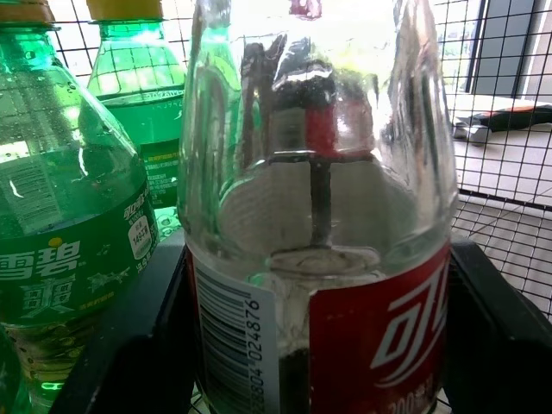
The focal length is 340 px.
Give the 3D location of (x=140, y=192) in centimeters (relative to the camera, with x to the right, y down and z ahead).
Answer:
(-4.5, -0.5, 11.3)

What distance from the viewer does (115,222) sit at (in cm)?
10.2

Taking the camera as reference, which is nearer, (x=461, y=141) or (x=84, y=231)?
(x=84, y=231)

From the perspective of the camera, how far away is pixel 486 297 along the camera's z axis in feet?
0.203

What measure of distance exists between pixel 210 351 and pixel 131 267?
0.057m

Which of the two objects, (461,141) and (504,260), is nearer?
(504,260)

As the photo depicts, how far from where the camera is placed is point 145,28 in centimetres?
14.0

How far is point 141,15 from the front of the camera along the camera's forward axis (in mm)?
135

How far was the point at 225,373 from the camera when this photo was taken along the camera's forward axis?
0.064 metres

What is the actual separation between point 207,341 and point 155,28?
0.133 m

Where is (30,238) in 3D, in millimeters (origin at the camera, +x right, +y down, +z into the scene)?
(-64, 8, 87)

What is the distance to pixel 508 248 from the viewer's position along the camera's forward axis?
0.250m

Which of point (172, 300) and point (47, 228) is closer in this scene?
point (172, 300)

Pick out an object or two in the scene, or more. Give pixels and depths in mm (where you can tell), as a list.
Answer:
- green plastic bottle [60, 260]: 92 mm
- glass bottle [319, 260]

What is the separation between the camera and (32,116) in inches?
3.62

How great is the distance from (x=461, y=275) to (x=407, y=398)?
1.00 inches

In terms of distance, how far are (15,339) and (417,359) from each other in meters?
0.110

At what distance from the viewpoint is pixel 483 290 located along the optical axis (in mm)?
63
